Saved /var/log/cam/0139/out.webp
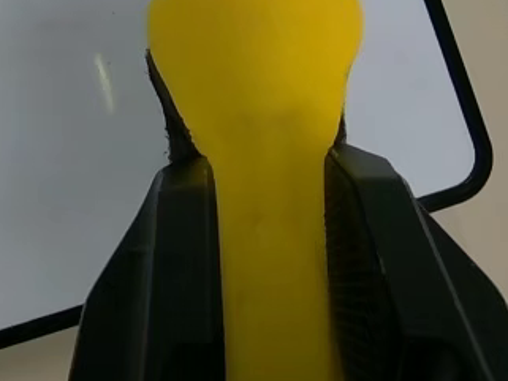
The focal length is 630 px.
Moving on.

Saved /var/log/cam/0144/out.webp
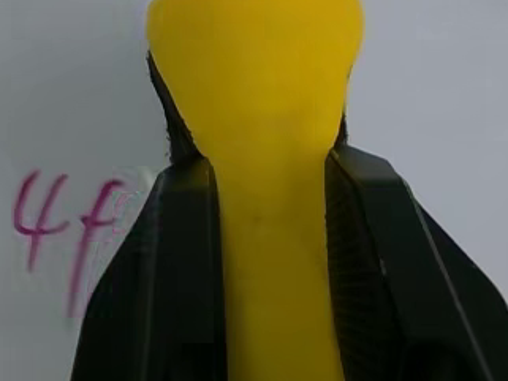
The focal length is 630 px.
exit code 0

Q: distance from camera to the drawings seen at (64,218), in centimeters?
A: ~15.3 cm.
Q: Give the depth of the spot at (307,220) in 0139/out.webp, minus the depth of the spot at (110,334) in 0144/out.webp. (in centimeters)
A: 2.9 cm.
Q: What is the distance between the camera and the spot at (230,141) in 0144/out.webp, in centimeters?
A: ~9.6 cm.
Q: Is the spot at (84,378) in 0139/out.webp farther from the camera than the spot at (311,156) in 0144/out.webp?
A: No.
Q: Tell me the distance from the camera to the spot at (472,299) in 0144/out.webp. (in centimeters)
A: ~6.9 cm.
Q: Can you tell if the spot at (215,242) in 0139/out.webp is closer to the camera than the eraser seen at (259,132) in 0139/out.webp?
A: Yes.
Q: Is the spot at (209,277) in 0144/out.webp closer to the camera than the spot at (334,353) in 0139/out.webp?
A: Yes.
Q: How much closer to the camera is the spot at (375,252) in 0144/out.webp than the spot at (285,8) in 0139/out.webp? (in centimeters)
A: 2.7 cm.
